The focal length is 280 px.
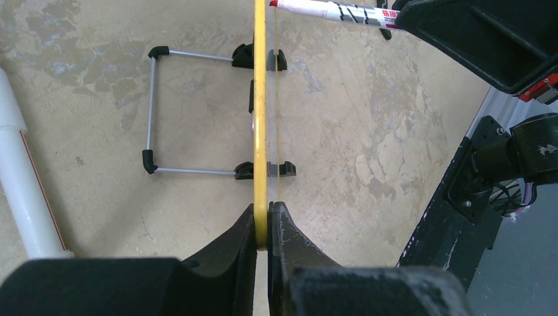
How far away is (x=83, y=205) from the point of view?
28.1 cm

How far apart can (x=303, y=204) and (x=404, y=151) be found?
189mm

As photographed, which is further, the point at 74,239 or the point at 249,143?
the point at 249,143

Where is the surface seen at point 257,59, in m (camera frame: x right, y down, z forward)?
(-0.013, -0.049, 0.136)

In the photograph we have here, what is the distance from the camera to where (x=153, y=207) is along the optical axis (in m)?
0.302

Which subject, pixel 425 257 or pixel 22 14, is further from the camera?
pixel 425 257

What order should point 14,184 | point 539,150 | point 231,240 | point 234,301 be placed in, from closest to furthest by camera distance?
point 234,301
point 231,240
point 14,184
point 539,150

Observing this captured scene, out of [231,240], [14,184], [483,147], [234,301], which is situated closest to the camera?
[234,301]

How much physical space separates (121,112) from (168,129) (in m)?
0.053

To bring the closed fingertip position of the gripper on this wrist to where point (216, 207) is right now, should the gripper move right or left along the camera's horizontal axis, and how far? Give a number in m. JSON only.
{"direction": "left", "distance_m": 0.069}

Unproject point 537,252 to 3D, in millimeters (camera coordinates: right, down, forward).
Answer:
(420, 152, 463)

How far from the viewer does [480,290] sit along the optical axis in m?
0.406

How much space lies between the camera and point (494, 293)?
0.413 m

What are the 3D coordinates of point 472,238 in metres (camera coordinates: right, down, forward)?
(0.285, 0.118, 0.423)

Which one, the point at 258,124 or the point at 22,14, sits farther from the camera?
the point at 22,14

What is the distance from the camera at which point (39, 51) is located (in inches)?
11.87

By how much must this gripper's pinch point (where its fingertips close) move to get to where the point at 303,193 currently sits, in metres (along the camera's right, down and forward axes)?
(0.033, 0.017, 0.213)

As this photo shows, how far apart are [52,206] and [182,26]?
10.03 inches

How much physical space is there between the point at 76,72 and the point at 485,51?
0.376m

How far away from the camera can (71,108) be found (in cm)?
29.8

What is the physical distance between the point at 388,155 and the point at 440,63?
0.753ft

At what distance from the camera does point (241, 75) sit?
373mm

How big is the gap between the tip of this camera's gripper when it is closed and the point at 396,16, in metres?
0.128

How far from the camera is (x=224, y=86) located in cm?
36.2

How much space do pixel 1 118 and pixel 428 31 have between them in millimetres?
349

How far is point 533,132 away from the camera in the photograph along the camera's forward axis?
0.371 metres

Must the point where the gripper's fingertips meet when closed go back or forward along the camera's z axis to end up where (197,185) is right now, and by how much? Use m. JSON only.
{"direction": "forward", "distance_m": 0.174}
